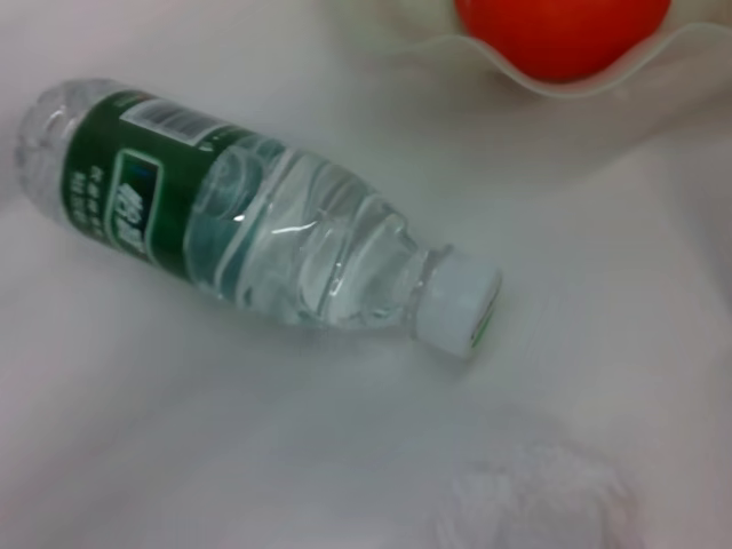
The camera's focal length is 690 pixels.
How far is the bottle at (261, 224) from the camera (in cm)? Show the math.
Physical size ≈ 17.7 cm
Edge pixels: (20, 133), (489, 311)
Size in pixels = √((489 - 20)² + (311 - 133)²) = 502 px
Distance = focal length · physical size / size in pixels = 690 · 17.7 / 502 = 24.3 cm
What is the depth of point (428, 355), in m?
0.250
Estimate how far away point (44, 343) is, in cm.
27.8
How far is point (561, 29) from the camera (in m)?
0.249
